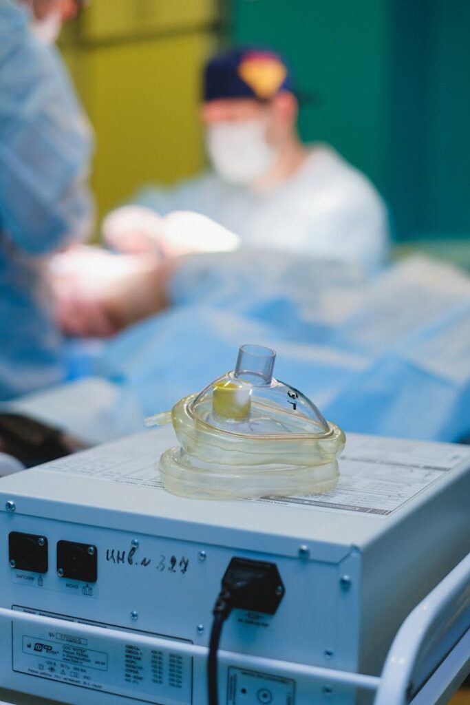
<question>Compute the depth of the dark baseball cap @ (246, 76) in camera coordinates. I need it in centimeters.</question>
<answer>265.2cm.</answer>
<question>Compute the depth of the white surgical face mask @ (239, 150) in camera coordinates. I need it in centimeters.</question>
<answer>273.0cm.</answer>
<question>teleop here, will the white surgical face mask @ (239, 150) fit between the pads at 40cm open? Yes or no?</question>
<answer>yes</answer>
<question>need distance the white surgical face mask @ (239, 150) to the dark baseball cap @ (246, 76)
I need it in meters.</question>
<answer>Around 0.160m.</answer>
